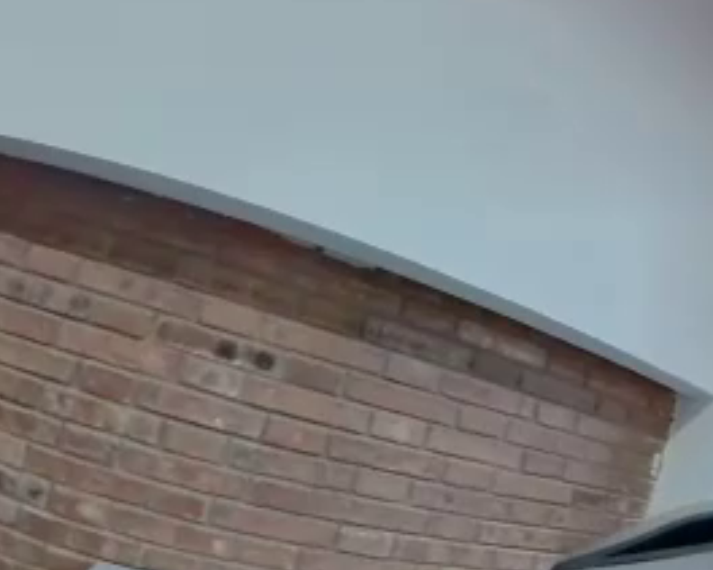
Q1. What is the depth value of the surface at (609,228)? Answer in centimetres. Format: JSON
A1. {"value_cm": 78.8}

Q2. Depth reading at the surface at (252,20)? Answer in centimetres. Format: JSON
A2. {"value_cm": 72.0}

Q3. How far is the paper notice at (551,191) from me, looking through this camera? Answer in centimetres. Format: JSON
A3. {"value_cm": null}

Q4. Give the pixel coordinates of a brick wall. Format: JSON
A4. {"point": [95, 406]}

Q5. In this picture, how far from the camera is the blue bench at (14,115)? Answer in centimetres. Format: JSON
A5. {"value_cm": null}

